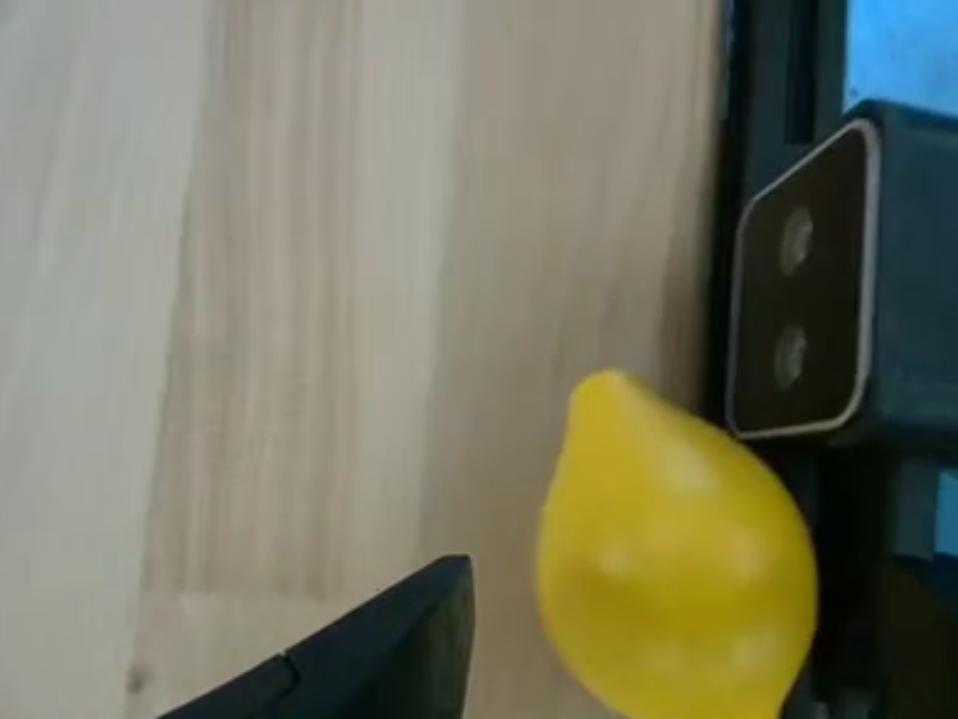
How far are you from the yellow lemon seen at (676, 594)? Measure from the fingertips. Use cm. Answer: about 0.5 centimeters
